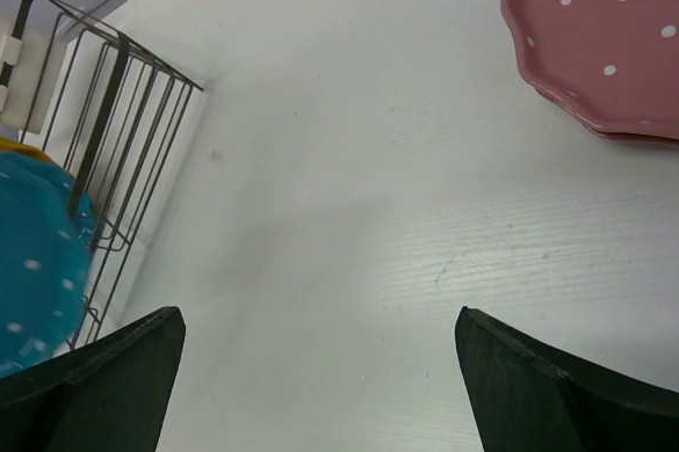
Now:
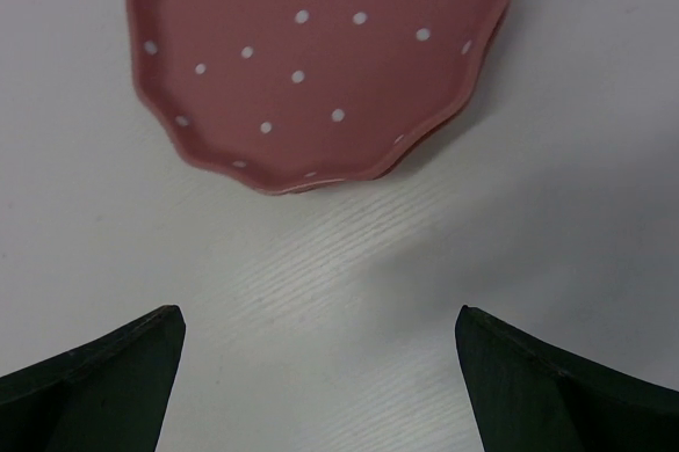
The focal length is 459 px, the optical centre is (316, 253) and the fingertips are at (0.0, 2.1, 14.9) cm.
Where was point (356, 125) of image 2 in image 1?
out of view
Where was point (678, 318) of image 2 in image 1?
out of view
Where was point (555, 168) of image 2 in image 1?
out of view
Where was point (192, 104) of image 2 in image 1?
[542, 30]
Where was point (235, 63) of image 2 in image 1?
[605, 3]
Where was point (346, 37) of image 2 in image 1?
out of view
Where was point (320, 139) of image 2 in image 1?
[667, 95]
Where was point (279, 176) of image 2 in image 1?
[605, 116]
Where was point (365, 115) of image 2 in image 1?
out of view
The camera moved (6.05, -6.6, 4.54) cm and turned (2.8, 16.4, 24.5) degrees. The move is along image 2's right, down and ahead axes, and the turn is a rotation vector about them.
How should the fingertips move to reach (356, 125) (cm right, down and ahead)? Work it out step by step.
Match in image 1: out of view, so can't triangulate
Estimated depth ≈ 22.8 cm
Right of the camera = (x - centre x) * depth / focal length = (356 - 316) * 22.8 / 459 = 2.0 cm
Down from the camera = (y - centre y) * depth / focal length = (125 - 253) * 22.8 / 459 = -6.4 cm
From the fingertips = (right, down, depth) - fingertips = (2.0, -6.4, 22.8) - (0.0, 2.1, 14.9) = (2.0, -8.5, 7.9) cm
If I closed now, would that point be between the fingertips? no
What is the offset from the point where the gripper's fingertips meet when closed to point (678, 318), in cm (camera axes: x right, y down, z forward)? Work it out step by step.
Match in image 1: out of view, so can't triangulate
Estimated depth ≈ 21.4 cm
Right of the camera ≈ 17.2 cm
Down from the camera ≈ 3.1 cm
From the fingertips = (right, down, depth) - fingertips = (17.2, 3.1, 21.4) - (0.0, 2.1, 14.9) = (17.2, 1.0, 6.5) cm
If I closed now, would that point be between the fingertips? no
